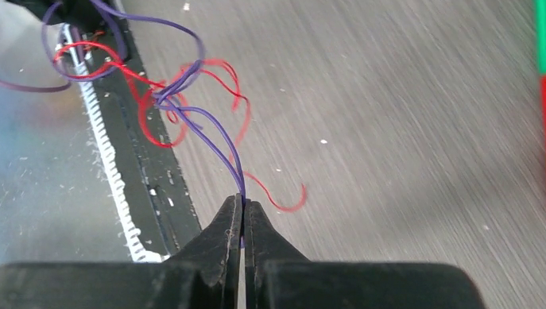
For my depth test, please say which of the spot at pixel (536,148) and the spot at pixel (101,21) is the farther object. spot at pixel (101,21)
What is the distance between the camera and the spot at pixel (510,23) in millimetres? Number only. 334
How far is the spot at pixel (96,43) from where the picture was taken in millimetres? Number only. 534
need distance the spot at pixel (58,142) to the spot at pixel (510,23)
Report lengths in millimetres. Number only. 633
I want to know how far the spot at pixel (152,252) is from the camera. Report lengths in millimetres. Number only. 464
